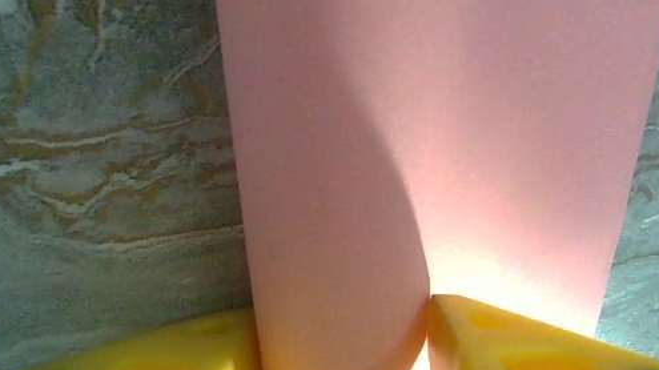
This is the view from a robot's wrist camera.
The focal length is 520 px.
The paper at column 436, row 48 lies ahead of the gripper tips, along the gripper axis, by 0.7 cm.
For alignment with the paper at column 436, row 48, the direction of travel is right.
